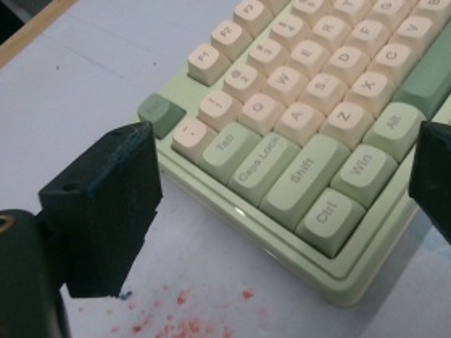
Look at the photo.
Moving the green space bar horizontally to reach the keyboard located at <348, 55>: right or left? Format: JSON
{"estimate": "left"}

With the gripper camera view in mind, would the Ctrl key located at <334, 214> be wider than 3 cm? Format: JSON
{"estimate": false}

For a robot that picked up the green space bar, which way would it carry it to reach the Ctrl key, left or right in the frame? Format: JSON
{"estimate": "left"}

On the screen, to get to the Ctrl key, which vertical direction does the green space bar need to take? Format: JSON
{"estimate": "down"}

